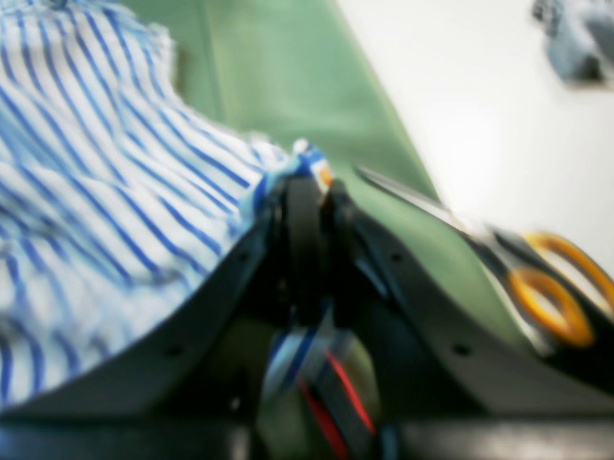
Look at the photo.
- Less than 0.09m between the lens and point (198, 340)? Return a boolean.
- True
- Which is the more faraway one, point (609, 35) or point (468, 283)?
- Point (609, 35)
- Quick check: how far is the table at (295, 84) from point (303, 230)?
- Around 0.295m
